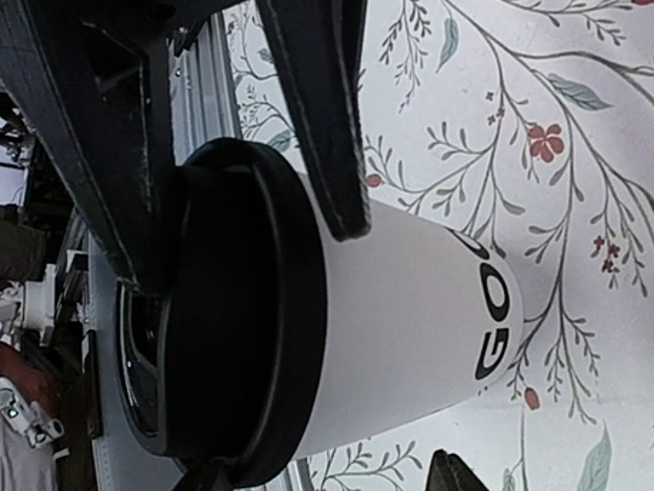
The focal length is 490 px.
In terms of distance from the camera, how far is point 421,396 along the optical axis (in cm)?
11.9

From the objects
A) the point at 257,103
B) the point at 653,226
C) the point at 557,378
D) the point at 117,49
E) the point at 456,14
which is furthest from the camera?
the point at 257,103

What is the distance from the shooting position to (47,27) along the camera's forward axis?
0.230ft

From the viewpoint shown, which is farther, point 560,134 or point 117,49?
point 560,134

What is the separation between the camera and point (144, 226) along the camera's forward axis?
0.279 feet

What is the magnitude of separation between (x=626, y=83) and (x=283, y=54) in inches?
5.21

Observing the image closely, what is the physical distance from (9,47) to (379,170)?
18.2cm

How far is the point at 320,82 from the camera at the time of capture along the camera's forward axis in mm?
70

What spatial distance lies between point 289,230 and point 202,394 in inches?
1.36

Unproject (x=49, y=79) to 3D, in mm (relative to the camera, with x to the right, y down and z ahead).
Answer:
(-47, -28, 70)

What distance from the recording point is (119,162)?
83 millimetres

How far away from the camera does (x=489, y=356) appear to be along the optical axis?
0.458ft

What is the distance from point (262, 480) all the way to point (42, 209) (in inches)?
142.46

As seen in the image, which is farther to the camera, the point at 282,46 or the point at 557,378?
the point at 557,378

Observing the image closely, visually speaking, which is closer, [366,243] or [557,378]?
[366,243]

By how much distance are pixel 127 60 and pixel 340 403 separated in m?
0.09

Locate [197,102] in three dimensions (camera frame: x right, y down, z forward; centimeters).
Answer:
(-12.1, -13.4, 43.2)

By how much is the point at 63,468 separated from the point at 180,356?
1.04 metres

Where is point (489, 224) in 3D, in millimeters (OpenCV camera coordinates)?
(62, -8, 180)

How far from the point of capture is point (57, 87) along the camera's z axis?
0.07m

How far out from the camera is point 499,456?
0.16 metres

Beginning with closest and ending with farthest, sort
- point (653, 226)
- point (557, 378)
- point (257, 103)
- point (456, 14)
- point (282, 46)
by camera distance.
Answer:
point (282, 46)
point (653, 226)
point (557, 378)
point (456, 14)
point (257, 103)

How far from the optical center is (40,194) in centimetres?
324.8
